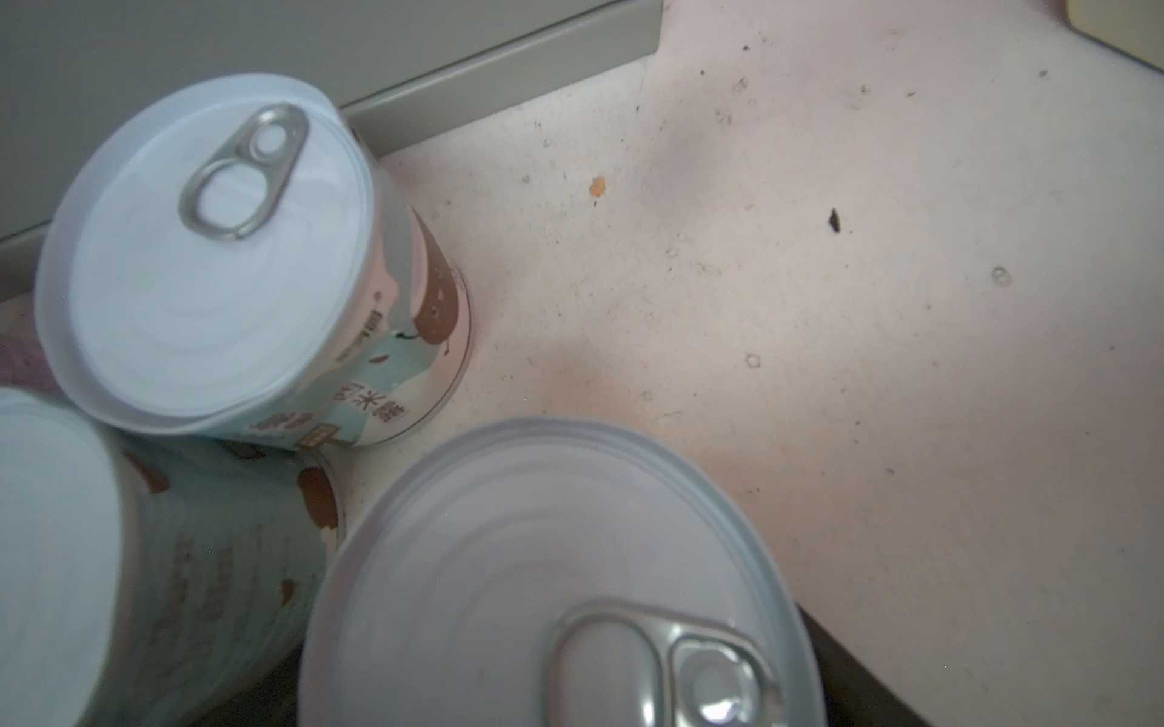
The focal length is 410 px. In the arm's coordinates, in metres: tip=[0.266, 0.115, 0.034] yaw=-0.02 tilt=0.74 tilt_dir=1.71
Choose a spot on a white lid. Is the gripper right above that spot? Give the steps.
White lid: pixel (196, 322)
Going straight down, the gripper lands at: (566, 571)
Offset right in the picture ≈ -0.066 m
Offset up in the picture ≈ 0.053 m
Picture right, in the arm's axes = (cos(yaw), sin(yaw)) = (cos(-0.02), sin(-0.02)) = (1.000, -0.020)
Picture up, in the arm's axes = (-sin(yaw), cos(yaw)) = (0.020, 1.000)
Move = offset right × picture right + offset up × picture up = -0.066 × (1.000, -0.020) + 0.053 × (0.020, 1.000) = (-0.065, 0.054) m
Target = tip + move = (0.266, 0.115) + (-0.065, 0.054) = (0.201, 0.169) m
Length of the move = √((-0.065)² + 0.054²) = 0.085 m
Lined up (within 0.02 m)? 0.085 ≥ 0.02, so no
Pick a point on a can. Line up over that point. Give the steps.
Can: pixel (252, 296)
Going straight down, the gripper lands at: (566, 571)
Offset right in the picture ≈ -0.054 m
Offset up in the picture ≈ 0.057 m
Picture right, in the arm's axes = (cos(yaw), sin(yaw)) = (cos(-0.02), sin(-0.02)) = (1.000, -0.020)
Picture up, in the arm's axes = (-sin(yaw), cos(yaw)) = (0.020, 1.000)
Move = offset right × picture right + offset up × picture up = -0.054 × (1.000, -0.020) + 0.057 × (0.020, 1.000) = (-0.053, 0.058) m
Target = tip + move = (0.266, 0.115) + (-0.053, 0.058) = (0.213, 0.173) m
Length of the move = √((-0.053)² + 0.058²) = 0.079 m
Lined up already (within 0.02 m)? 0.079 ≥ 0.02, so no
